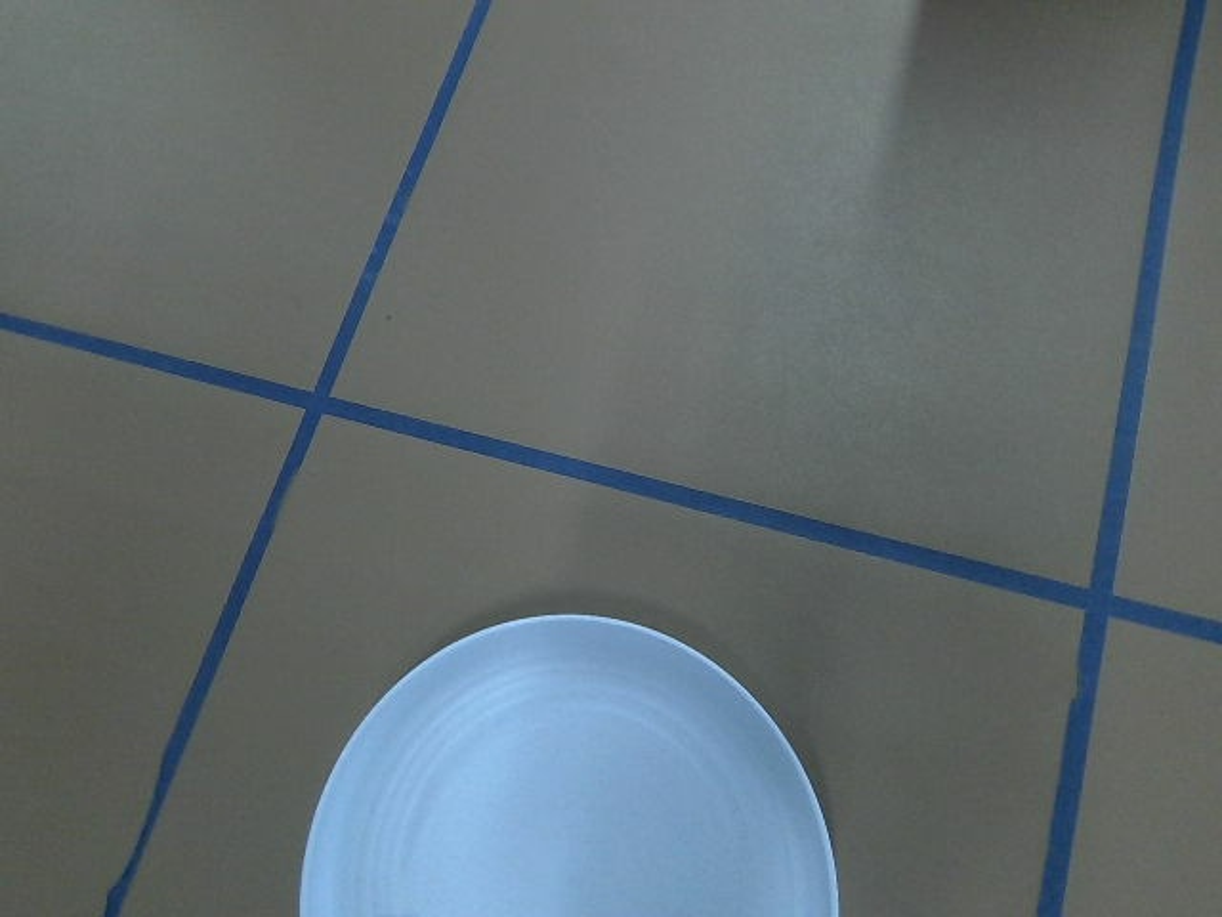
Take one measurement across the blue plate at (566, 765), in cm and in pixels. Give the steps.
Physical span ≈ 20.8 cm
Edges: (337, 766), (799, 766)
Span in the image = 799 - 337 = 462 px
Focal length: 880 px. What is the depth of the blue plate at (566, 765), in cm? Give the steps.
Distance = focal length × physical span / span in the image = 880 × 20.8 / 462 = 39.6 cm
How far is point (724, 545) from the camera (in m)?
0.436
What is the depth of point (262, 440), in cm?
47.8
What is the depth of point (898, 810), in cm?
39.3
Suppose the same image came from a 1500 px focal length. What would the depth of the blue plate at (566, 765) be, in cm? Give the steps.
Distance = focal length × physical span / span in the image = 1500 × 20.8 / 462 = 67.5 cm
